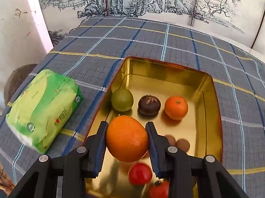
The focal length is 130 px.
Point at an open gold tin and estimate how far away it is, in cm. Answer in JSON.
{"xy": [170, 67], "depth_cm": 23.8}
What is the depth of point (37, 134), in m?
0.153
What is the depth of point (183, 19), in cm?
60.9
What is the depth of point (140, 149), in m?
0.091
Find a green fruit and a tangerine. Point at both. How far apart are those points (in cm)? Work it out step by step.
Green fruit: pixel (122, 99), depth ≈ 20.2 cm
Tangerine: pixel (176, 107), depth ≈ 19.1 cm
Offset across the image ≈ 8.5 cm
Depth offset = 20.2 − 19.1 = 1.1 cm
Straight-line distance = √(offset across the image² + depth offset²) = √(8.5² + 1.1²) = 8.6 cm
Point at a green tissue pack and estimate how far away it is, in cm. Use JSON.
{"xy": [44, 109], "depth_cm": 16.4}
